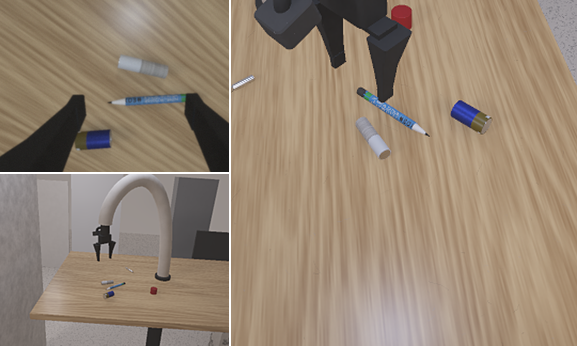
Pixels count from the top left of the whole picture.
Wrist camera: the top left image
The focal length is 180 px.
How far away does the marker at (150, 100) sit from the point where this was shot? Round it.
Roughly 26 centimeters.
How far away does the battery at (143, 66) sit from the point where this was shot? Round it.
Roughly 24 centimeters.
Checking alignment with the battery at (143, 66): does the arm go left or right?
Right.
